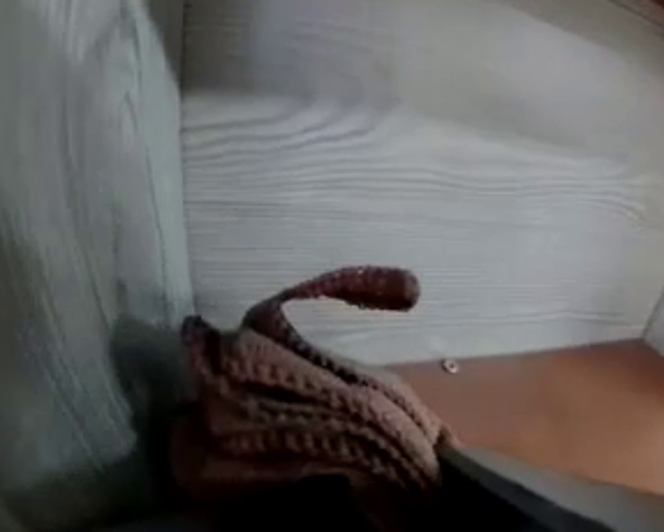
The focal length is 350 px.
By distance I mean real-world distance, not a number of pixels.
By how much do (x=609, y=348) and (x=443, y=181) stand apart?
0.179 metres

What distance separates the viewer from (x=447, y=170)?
0.444 ft

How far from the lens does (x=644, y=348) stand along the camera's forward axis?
7.41 inches

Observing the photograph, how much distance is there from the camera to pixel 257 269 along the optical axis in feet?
0.481

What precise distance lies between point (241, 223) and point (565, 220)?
153 mm

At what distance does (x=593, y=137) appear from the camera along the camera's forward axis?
13.2 cm

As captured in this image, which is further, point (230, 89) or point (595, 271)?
point (595, 271)

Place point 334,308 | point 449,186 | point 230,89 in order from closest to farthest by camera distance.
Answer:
1. point 230,89
2. point 449,186
3. point 334,308

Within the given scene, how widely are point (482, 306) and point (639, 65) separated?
15.0 cm

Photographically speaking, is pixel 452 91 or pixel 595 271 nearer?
pixel 452 91

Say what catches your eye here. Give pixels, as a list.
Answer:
- cloth (308, 412)

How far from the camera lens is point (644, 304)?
7.31 inches

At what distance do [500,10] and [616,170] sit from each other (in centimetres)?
10.3

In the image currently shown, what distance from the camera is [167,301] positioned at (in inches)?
4.26

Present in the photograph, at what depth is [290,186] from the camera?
13.3 centimetres

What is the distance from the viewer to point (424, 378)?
6.57 inches

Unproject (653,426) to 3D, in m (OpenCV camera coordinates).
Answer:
(0.169, 0.088, 0.127)

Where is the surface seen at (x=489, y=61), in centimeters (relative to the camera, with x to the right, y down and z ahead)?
(5.8, -8.2, 11.6)
